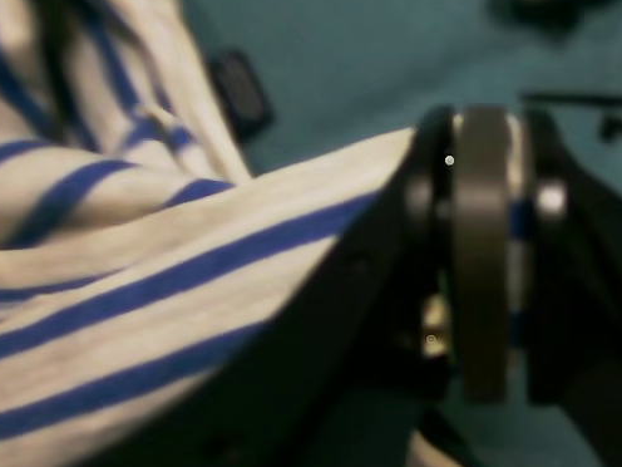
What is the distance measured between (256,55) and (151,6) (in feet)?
0.09

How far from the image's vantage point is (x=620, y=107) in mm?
145

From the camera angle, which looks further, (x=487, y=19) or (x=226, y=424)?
(x=487, y=19)

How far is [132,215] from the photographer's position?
0.514ft

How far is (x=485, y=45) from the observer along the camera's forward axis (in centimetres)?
15.8

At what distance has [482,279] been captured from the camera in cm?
9.0

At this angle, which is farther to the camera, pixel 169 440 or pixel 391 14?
pixel 391 14

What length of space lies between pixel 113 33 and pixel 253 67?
0.03 m

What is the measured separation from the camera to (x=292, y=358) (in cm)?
7.0

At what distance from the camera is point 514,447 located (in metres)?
0.17

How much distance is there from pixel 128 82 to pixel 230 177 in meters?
0.03

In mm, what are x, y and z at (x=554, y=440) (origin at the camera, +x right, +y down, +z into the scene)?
(60, 52, 165)

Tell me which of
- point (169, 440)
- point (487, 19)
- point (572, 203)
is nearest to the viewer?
point (169, 440)

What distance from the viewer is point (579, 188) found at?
0.287 feet

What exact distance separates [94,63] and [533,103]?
0.10m

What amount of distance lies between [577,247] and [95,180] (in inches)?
4.20

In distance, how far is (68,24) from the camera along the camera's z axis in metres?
0.18

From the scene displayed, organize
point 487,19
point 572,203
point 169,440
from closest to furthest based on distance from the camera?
point 169,440, point 572,203, point 487,19

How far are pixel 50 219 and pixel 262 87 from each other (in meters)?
0.06

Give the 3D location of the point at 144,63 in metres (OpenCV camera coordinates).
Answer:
(-0.036, -0.039, 0.172)

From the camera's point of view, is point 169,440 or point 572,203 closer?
point 169,440

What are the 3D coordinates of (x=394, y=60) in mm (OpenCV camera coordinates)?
(20, -42, 168)

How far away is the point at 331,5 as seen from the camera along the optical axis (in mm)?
174
